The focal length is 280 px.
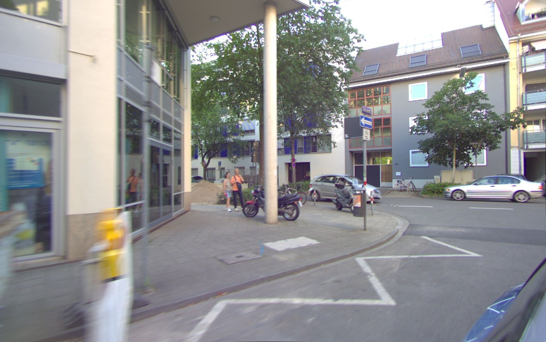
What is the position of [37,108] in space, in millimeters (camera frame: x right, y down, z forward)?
(-5769, -1420, 7031)

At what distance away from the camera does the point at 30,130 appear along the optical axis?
4808 mm

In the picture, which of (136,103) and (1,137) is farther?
(136,103)

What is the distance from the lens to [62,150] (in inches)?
199

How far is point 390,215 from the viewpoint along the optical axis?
10.9m

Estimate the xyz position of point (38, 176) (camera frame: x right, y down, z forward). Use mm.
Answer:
(-4159, 159, 5087)

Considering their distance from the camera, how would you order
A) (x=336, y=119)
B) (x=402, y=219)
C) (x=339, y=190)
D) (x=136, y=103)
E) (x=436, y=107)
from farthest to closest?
(x=336, y=119), (x=436, y=107), (x=339, y=190), (x=402, y=219), (x=136, y=103)

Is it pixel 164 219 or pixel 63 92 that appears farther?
pixel 164 219

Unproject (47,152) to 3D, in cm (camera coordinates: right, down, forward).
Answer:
(-408, -28, 519)

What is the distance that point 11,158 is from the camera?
4.81m

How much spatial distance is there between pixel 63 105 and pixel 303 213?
8.19 m

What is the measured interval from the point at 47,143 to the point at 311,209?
950 centimetres

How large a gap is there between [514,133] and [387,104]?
32.2 feet

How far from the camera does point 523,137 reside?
71.2 feet

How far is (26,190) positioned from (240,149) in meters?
30.8

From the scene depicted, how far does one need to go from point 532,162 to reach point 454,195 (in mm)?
17780

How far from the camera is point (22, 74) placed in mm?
4668

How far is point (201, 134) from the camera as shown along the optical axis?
28440mm

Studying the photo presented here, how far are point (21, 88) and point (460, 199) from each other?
18712 millimetres

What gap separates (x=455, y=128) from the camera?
17.4 m

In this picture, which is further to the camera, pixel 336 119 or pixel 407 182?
pixel 336 119

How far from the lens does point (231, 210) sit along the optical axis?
37.1ft

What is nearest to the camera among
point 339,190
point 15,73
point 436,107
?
point 15,73
